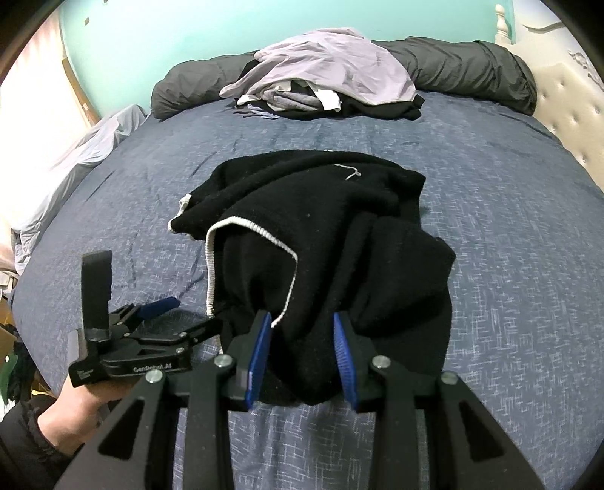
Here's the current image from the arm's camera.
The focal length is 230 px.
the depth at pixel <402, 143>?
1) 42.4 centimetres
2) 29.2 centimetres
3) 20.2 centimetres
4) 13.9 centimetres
1

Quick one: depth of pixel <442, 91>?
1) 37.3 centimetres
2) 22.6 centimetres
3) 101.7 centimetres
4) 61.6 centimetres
4

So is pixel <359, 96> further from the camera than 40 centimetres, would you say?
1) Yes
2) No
1

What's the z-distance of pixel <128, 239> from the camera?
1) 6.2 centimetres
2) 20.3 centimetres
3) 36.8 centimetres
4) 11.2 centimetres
3

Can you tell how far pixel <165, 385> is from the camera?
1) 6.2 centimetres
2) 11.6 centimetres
1

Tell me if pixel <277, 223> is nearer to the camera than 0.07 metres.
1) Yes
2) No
2

